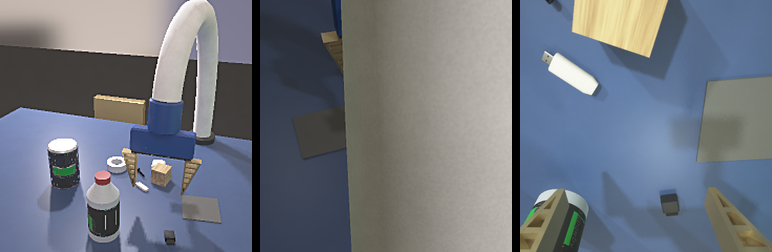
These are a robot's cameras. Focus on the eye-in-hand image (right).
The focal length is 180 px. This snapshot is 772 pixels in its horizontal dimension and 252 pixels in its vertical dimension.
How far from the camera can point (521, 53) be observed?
0.432 ft

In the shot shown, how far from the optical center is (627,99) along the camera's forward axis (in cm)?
15.3

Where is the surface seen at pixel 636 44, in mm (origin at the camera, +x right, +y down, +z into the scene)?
(-5, -41, 95)

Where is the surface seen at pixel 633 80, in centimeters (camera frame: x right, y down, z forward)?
(-1.0, -3.5, 14.5)

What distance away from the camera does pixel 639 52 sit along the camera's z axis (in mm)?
97

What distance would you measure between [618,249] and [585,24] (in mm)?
321

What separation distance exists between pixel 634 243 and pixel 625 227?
5.0cm

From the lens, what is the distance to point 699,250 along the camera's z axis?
292mm

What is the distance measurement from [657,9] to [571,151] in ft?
0.472

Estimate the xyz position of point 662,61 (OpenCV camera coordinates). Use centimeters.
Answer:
(1.1, -4.7, 13.9)

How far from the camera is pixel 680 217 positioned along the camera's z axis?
0.242m

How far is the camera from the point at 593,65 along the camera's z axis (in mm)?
138

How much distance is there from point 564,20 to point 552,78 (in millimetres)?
42

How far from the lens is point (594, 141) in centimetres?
17.3

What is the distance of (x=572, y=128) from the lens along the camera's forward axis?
0.165 m

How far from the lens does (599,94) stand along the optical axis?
0.491 ft
